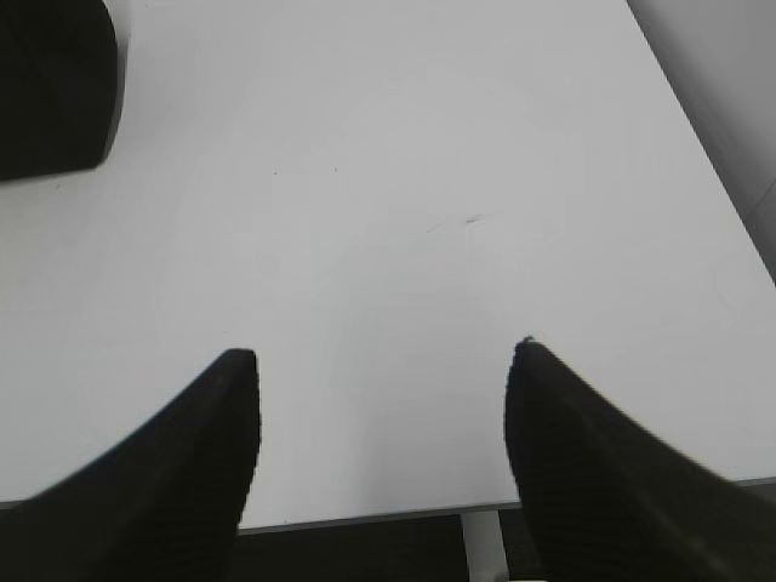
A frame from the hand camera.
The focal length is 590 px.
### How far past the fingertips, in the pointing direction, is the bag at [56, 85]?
Looks like 23.9 cm.

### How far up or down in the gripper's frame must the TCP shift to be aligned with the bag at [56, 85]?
It's 3.0 cm up in the gripper's frame.

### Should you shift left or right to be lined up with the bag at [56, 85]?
left

